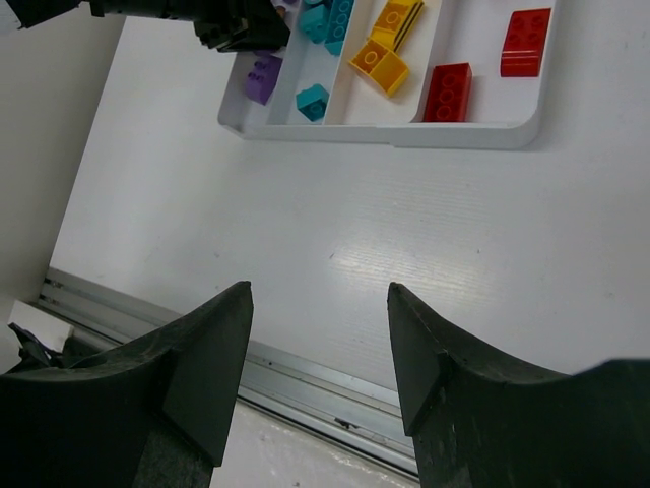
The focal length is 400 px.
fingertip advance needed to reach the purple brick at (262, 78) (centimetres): 38.7
